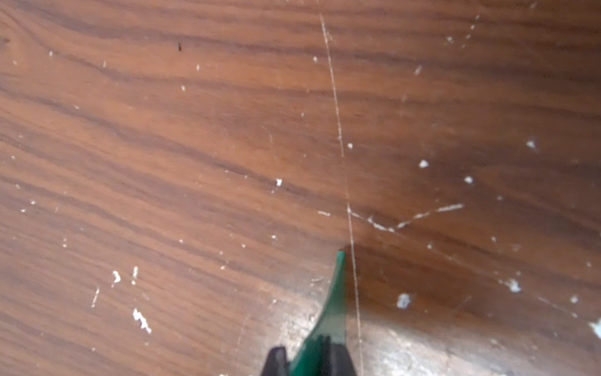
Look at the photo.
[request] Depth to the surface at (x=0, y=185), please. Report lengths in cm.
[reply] 18.4 cm
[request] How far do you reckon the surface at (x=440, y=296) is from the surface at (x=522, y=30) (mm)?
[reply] 78 mm
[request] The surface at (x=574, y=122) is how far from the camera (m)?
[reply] 0.103 m
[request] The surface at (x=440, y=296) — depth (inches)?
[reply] 4.7 in
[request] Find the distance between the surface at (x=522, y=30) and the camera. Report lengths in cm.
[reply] 10.5 cm
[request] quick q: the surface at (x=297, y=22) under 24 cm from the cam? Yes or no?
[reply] yes
